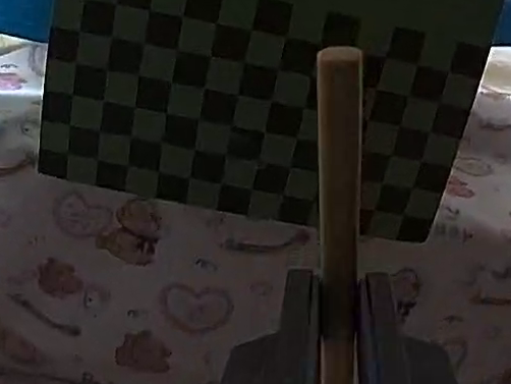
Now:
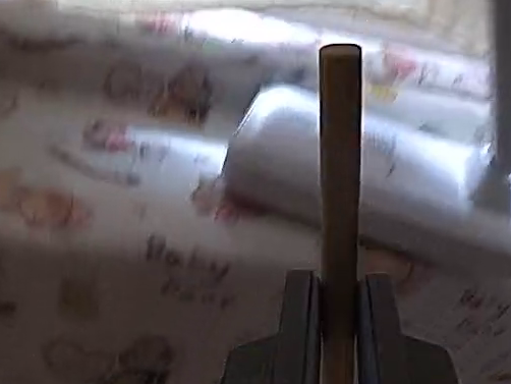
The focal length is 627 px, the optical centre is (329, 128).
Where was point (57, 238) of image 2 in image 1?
out of view
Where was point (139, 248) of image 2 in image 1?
out of view
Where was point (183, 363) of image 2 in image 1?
out of view
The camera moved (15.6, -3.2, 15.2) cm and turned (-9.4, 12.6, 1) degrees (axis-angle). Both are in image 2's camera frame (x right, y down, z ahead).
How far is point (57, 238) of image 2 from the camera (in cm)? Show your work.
In image 1: out of view, so can't triangulate
Estimated depth ≈ 19.7 cm
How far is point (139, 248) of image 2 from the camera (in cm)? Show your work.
In image 1: out of view, so can't triangulate
Estimated depth ≈ 20.8 cm
